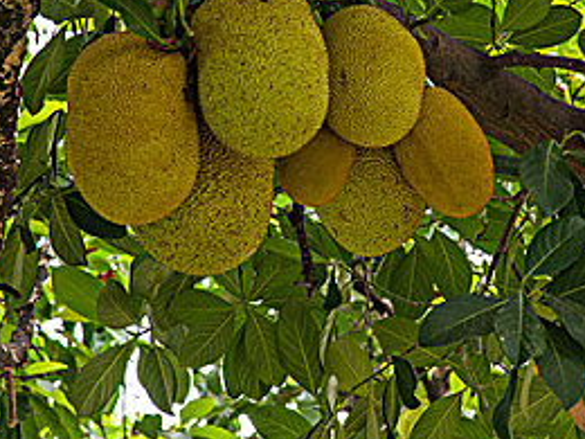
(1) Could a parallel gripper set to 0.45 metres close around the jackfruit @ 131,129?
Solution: yep
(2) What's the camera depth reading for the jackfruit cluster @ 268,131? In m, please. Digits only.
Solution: 2.70
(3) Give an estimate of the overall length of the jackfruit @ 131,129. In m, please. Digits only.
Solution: 0.31
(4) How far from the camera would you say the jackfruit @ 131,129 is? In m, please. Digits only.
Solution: 2.64
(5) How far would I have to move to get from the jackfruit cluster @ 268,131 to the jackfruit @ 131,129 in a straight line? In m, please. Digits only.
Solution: 0.22
